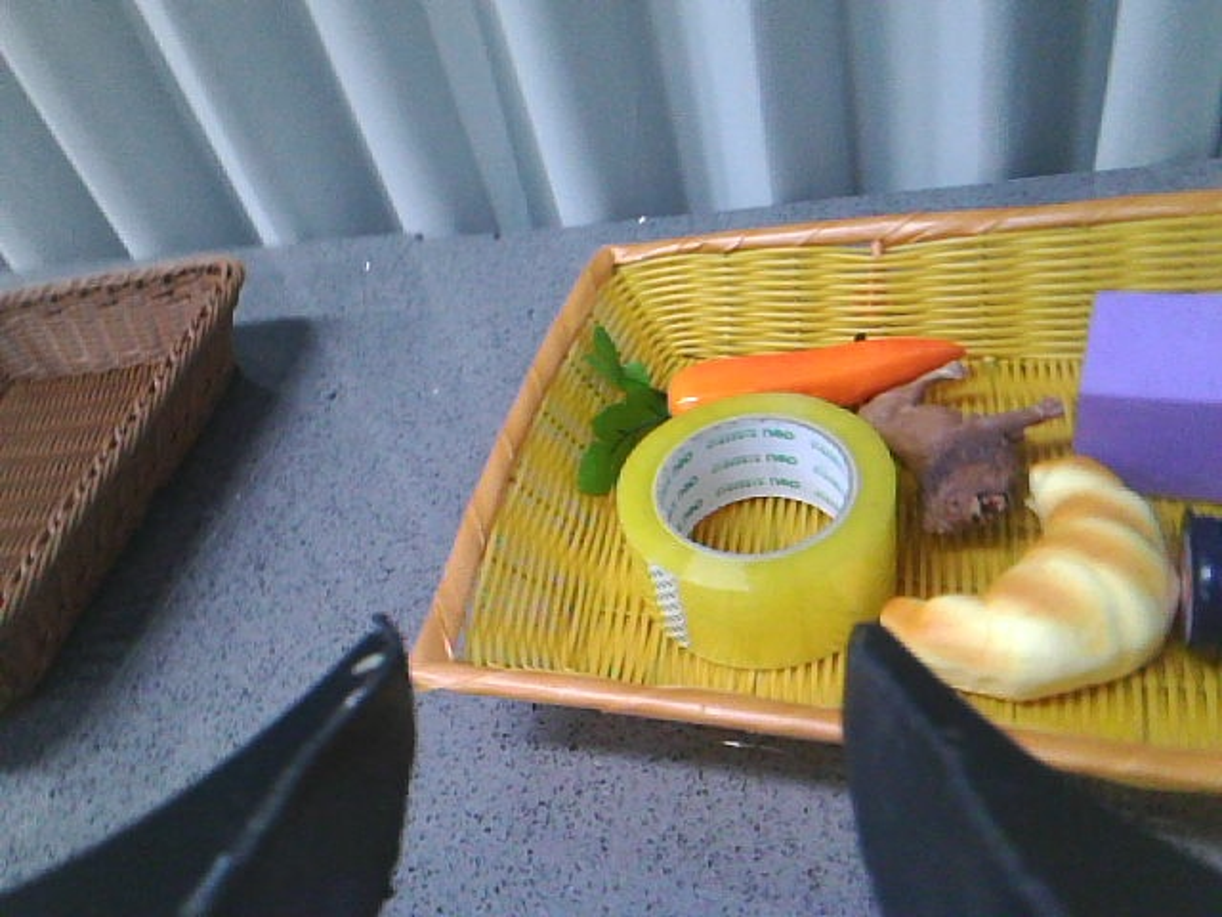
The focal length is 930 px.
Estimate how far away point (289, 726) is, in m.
0.088
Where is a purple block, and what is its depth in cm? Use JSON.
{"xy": [1152, 371], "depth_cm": 35.3}
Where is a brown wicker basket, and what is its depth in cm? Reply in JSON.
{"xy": [117, 362], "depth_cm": 64.7}
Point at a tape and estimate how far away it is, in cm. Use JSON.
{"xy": [774, 610], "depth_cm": 33.8}
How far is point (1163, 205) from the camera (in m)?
0.416
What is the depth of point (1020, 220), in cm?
43.7
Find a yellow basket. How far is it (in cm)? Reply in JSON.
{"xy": [541, 616], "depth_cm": 38.0}
